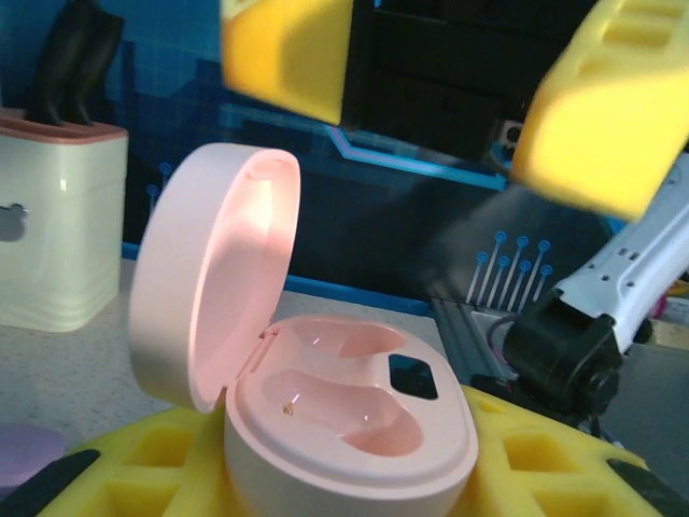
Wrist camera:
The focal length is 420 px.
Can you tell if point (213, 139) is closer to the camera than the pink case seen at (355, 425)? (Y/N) N.
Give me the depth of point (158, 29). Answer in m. Around 0.580 m.
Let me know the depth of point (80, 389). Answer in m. Around 0.370 m.
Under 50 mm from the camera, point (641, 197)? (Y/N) N.
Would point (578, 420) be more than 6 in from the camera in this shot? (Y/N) Y.
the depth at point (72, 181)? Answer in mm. Around 384 mm.
